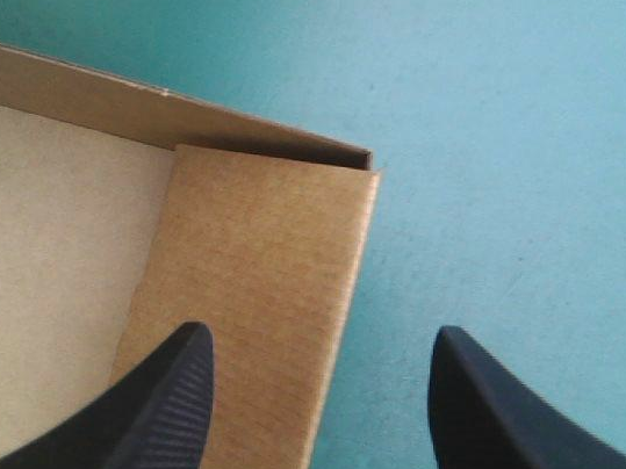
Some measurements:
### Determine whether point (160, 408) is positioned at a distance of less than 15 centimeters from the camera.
yes

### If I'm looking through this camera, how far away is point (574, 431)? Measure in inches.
3.2 inches

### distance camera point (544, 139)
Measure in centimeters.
27.6 centimeters

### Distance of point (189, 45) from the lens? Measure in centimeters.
27.6 centimeters

